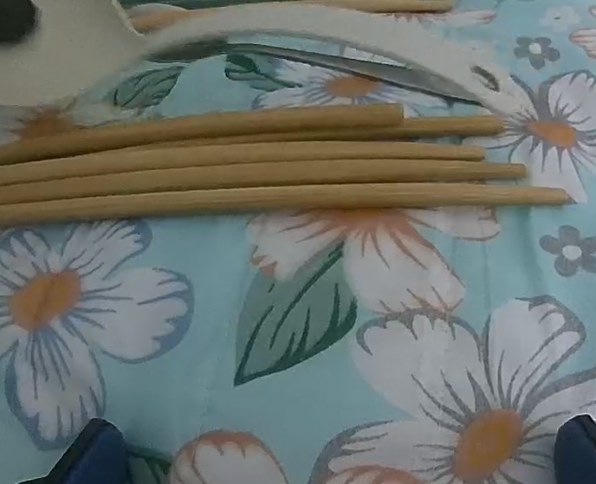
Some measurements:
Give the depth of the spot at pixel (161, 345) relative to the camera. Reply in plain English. From where the picture was taken, the spot at pixel (161, 345) is about 11.8 cm away.
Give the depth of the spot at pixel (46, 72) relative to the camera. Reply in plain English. From where the picture was taken, the spot at pixel (46, 72) is about 15.3 cm away.
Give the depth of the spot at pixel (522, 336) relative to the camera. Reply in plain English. From where the picture was taken, the spot at pixel (522, 336) is about 11.4 cm away.
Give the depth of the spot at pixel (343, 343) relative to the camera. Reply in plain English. From where the picture was taken, the spot at pixel (343, 343) is about 11.6 cm away.
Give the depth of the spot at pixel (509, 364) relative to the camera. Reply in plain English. From where the picture was taken, the spot at pixel (509, 364) is about 11.0 cm away.
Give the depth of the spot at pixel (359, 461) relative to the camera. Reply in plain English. From where the picture was taken, the spot at pixel (359, 461) is about 9.9 cm away.
